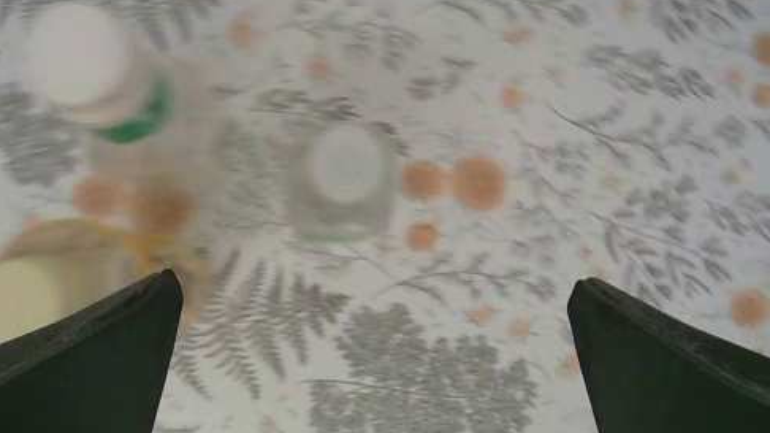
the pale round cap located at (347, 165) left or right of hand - Left
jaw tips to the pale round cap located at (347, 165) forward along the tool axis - 4 inches
